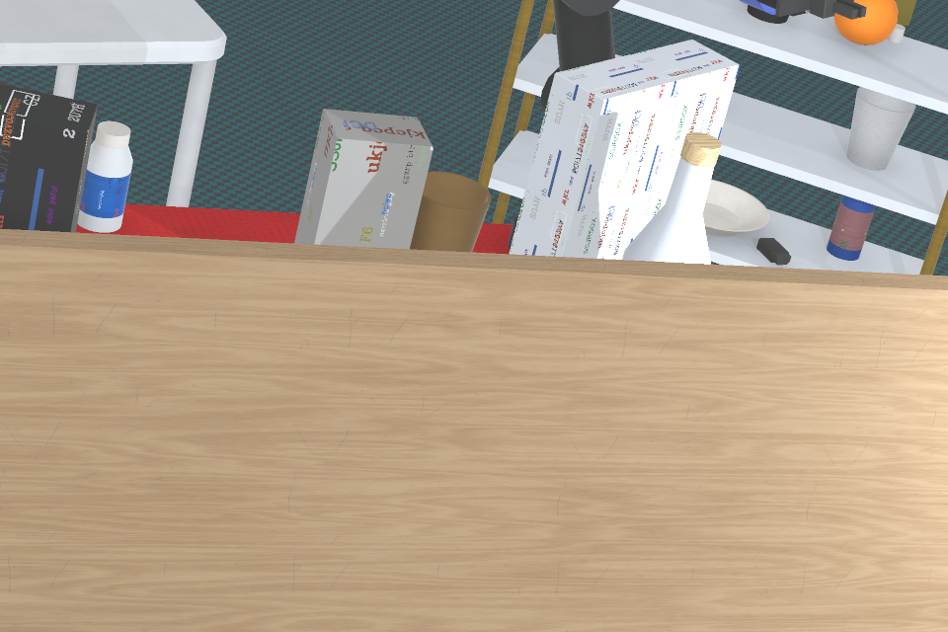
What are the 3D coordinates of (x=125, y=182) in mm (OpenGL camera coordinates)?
(-315, 121, -2572)

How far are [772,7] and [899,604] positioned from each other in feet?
3.040

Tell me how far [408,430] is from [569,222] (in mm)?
616

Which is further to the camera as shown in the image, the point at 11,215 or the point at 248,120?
the point at 248,120

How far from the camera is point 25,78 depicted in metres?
4.314

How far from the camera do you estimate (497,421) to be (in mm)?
1833

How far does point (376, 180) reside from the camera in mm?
2505

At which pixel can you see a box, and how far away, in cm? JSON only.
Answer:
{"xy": [364, 181], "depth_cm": 250.2}

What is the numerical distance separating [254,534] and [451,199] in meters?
0.834

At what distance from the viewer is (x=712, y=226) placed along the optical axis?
3.660 meters

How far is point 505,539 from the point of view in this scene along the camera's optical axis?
74.25 inches

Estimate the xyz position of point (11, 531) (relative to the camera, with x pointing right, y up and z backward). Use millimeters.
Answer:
(-287, -134, -1764)

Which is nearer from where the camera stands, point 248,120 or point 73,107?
point 73,107

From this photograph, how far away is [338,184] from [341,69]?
212.9 centimetres

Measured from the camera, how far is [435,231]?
2.553 m

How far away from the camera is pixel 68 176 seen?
95.80 inches

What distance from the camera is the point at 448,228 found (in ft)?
8.366

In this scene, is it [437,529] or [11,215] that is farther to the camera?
[11,215]
